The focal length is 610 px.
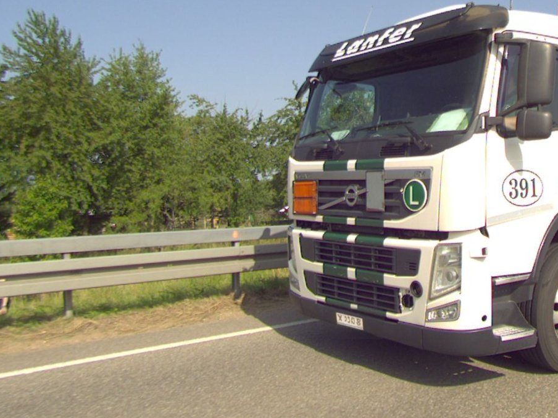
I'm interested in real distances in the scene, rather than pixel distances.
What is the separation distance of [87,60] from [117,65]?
2.00 m

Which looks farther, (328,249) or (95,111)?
(95,111)

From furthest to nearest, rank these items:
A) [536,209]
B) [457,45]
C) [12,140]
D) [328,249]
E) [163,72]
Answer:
[163,72] → [12,140] → [328,249] → [457,45] → [536,209]

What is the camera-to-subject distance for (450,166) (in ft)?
14.6

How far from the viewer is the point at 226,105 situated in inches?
1515

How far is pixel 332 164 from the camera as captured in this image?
5856 millimetres

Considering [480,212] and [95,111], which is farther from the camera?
[95,111]

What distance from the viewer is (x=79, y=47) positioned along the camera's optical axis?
35.0 m

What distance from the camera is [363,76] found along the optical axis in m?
5.83

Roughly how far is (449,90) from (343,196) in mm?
2250

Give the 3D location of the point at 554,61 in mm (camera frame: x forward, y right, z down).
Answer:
(5703, 2720, -1399)

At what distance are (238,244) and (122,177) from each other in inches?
1124

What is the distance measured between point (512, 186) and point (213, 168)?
29452mm

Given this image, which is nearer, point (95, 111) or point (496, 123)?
point (496, 123)

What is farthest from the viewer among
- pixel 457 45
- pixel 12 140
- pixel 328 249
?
pixel 12 140

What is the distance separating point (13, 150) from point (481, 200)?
3829 cm

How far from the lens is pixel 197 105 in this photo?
42195mm

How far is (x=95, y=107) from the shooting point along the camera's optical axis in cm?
3605

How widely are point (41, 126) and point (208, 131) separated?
35.4 ft

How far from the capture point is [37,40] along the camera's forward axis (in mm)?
34846

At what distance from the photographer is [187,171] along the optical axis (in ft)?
120

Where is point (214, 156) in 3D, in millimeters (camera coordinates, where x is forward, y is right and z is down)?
(37943, -3806, -3080)

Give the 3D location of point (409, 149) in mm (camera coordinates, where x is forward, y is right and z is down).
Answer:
(4913, 1072, -466)
